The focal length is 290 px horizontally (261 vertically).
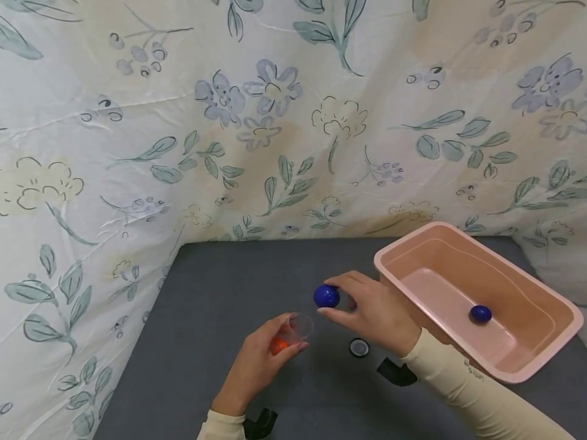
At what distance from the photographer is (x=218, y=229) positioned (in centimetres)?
87.6

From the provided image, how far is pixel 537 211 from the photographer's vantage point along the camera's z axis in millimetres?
687

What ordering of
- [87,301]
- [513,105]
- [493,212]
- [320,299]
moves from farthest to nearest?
[493,212] → [87,301] → [513,105] → [320,299]

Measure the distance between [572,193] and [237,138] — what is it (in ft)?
2.413

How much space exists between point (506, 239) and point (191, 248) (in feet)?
3.179

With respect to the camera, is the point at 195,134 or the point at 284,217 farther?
the point at 284,217

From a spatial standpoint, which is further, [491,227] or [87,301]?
[491,227]

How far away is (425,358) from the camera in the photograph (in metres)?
0.345

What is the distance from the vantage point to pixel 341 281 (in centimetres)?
42.8

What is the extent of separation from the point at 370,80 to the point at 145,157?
0.440m

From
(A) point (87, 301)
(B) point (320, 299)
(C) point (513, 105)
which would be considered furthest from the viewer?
(A) point (87, 301)

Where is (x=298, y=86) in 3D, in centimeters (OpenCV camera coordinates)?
(0.9, -26.8, 52.1)

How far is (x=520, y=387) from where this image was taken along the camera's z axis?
536 millimetres

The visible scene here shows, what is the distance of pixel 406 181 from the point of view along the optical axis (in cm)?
66.6

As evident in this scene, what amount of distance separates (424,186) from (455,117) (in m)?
0.190

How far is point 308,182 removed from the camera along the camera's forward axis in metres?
0.667

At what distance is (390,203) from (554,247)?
419mm

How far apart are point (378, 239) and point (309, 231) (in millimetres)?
226

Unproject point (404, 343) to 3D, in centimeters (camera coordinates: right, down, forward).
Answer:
(14.0, 17.3, 35.4)

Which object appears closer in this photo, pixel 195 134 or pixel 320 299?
pixel 320 299

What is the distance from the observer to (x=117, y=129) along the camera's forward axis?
51.6cm

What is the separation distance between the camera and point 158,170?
0.588m

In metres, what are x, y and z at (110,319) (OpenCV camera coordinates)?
(-0.388, 0.235, 0.633)
